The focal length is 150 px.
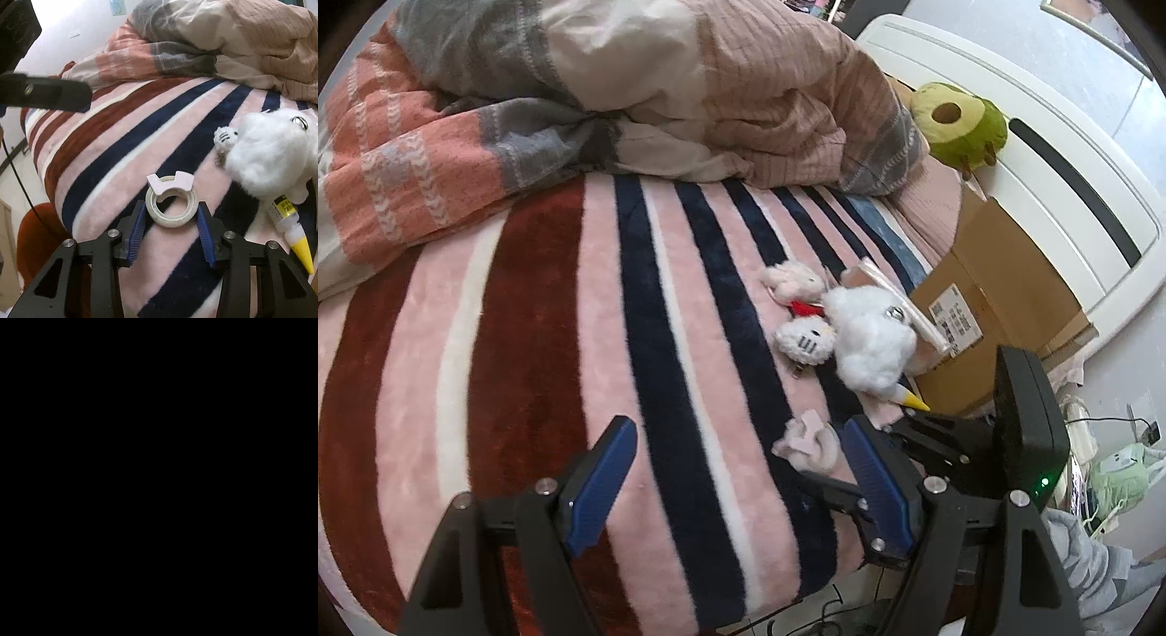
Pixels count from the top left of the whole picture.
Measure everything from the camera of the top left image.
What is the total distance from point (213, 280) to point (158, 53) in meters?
0.419

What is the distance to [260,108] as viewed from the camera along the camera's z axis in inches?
7.95

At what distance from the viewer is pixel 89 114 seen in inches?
10.37

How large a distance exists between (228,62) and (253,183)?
1.110 feet

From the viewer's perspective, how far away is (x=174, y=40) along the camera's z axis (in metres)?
0.316

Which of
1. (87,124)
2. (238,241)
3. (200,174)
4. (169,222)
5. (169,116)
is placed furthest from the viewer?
(87,124)

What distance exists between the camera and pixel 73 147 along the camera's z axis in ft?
0.658

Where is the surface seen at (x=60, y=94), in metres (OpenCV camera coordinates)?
(-0.057, -0.038, 0.069)

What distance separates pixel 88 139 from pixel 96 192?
0.307 ft

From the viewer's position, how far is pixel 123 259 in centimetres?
6.4

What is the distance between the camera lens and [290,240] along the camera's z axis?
6.8cm

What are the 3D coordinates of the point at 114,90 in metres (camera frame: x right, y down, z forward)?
(-0.110, -0.166, 0.336)

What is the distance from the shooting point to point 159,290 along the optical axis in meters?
0.079

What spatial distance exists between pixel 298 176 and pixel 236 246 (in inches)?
2.44

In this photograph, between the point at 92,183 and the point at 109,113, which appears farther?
the point at 109,113

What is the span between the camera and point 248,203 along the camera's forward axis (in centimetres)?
10.9

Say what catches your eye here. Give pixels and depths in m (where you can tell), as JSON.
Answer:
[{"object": "red-brown stool", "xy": [38, 240]}, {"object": "pink cutter", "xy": [171, 204], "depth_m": 0.124}, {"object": "fluffy white plush", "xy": [276, 155], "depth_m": 0.066}]

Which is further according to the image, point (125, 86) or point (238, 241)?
point (125, 86)
